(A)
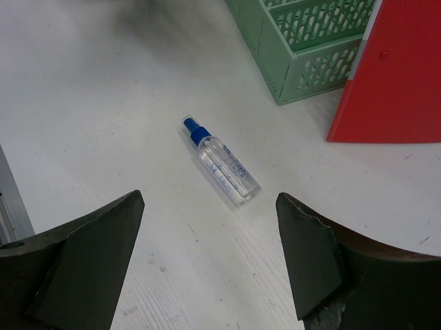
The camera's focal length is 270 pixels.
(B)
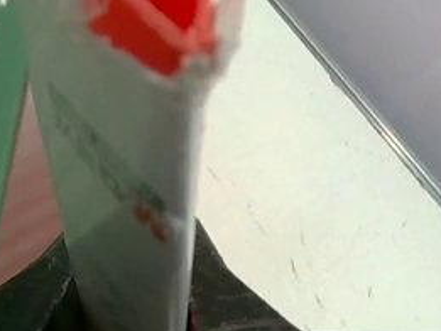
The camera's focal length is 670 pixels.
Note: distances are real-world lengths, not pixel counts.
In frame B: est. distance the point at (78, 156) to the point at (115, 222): 1 cm.
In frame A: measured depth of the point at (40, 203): 33 cm.
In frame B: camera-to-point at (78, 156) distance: 7 cm.
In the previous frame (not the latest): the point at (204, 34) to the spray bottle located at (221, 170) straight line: 24 cm.
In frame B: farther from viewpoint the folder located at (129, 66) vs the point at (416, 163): The point at (416, 163).
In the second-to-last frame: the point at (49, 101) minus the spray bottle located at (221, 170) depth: 6 cm.
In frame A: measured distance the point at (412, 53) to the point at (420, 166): 15 cm.
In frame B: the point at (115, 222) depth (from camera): 8 cm.
